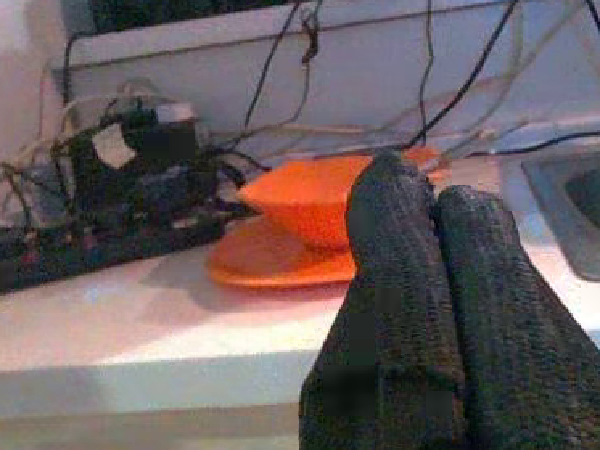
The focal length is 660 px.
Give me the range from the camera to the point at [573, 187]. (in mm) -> 653 millimetres
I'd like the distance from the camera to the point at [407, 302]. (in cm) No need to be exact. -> 7 centimetres
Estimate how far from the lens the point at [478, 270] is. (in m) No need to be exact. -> 0.07 metres
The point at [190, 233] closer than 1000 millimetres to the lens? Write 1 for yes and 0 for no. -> 1
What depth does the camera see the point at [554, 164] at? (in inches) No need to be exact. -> 28 inches
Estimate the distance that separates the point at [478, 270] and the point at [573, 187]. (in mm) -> 640 millimetres
